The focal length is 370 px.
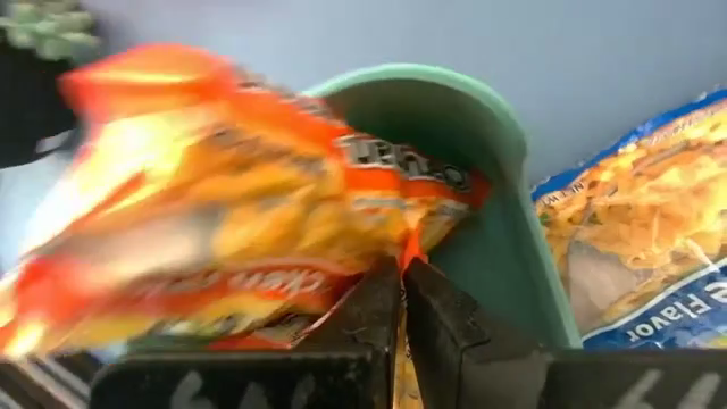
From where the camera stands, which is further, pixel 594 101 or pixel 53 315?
pixel 594 101

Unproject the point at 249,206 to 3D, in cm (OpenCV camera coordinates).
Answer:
(-2.5, 0.0, 8.0)

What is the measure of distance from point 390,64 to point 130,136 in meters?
0.122

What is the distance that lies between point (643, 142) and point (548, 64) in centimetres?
5.0

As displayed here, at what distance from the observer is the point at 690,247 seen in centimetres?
10.3

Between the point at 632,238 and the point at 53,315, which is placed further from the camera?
the point at 632,238

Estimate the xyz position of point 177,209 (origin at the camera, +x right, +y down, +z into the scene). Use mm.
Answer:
(-39, 0, 76)

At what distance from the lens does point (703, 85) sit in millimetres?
126

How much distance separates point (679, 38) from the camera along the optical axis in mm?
127

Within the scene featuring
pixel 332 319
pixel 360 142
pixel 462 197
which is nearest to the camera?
pixel 332 319

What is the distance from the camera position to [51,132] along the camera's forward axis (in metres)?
0.226

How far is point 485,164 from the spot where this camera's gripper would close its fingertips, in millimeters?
44

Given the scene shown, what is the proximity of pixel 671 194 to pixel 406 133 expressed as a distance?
79 mm

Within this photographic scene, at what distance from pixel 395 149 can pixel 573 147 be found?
8.4cm

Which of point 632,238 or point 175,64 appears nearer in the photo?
point 175,64

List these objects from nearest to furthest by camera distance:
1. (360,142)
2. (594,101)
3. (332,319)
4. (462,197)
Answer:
(332,319) < (360,142) < (462,197) < (594,101)

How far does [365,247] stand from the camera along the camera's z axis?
0.099m

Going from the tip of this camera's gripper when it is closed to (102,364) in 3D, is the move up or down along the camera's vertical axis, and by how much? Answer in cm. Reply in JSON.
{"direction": "down", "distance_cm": 9.2}

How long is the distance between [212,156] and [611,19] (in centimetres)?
14.8

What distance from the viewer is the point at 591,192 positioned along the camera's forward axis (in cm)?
11.5

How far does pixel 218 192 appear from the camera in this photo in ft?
0.250

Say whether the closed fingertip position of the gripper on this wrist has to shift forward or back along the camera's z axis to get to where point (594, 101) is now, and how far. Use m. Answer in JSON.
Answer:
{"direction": "forward", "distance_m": 0.028}

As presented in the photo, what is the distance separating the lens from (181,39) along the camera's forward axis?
209 millimetres

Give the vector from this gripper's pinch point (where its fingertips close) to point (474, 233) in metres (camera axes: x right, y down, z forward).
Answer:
(0.032, -0.009, 0.034)

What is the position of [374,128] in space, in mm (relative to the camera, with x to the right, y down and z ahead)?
(2, -23, 107)

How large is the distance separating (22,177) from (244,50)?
0.220 meters

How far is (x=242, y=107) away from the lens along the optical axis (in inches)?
2.85
